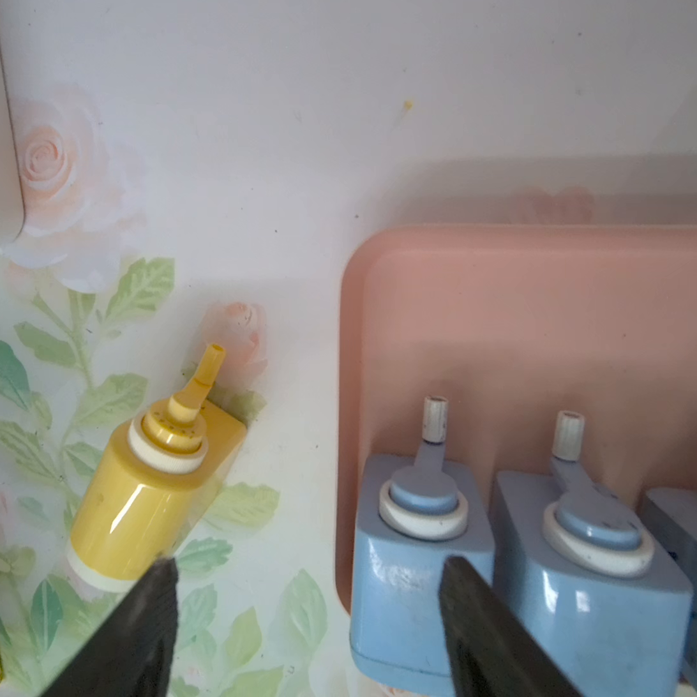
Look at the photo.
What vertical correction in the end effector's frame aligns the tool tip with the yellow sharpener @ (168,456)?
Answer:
3.7 cm down
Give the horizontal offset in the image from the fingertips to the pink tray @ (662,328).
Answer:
16.5 cm to the right
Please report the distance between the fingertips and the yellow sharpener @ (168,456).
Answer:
10.5 cm
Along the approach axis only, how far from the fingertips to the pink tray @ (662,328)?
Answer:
12.0 cm
